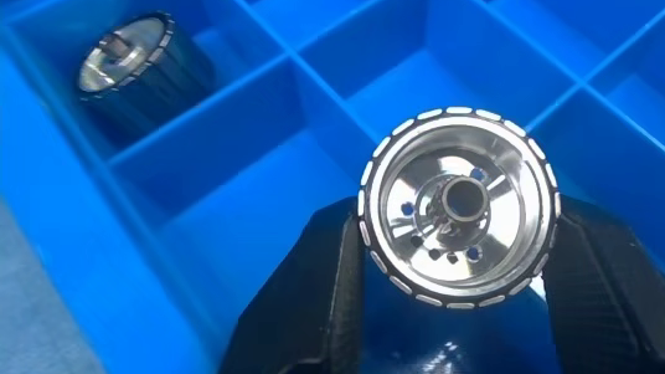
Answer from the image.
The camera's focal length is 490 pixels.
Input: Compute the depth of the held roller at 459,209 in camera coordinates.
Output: 9.5 cm.
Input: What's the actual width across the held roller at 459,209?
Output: 3.8 cm.
